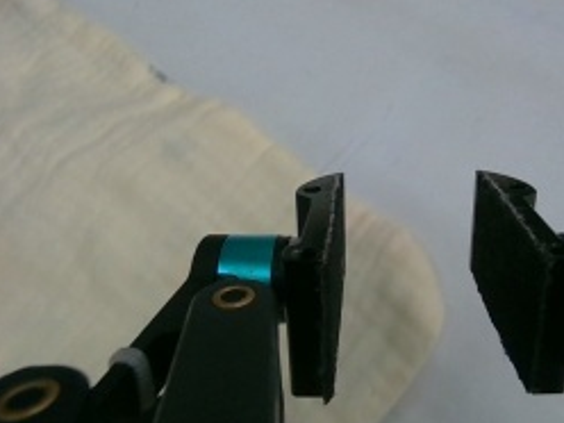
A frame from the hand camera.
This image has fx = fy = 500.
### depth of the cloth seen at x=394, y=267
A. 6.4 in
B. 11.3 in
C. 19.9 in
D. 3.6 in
A

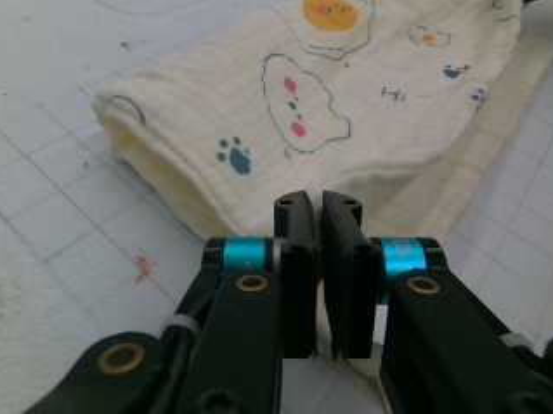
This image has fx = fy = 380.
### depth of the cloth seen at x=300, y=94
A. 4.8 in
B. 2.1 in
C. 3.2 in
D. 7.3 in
D

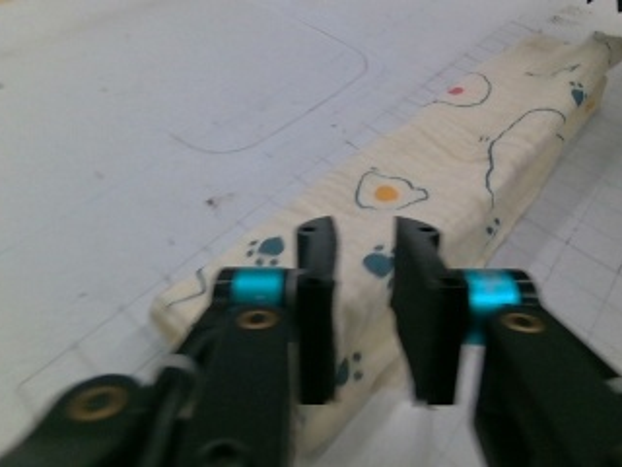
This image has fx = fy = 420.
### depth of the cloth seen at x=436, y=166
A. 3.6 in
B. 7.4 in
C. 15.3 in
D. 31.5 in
B

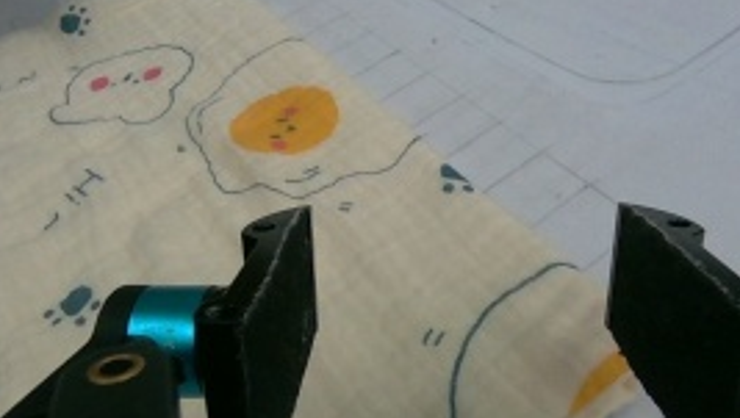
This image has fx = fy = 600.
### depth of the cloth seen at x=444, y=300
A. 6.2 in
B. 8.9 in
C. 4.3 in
A

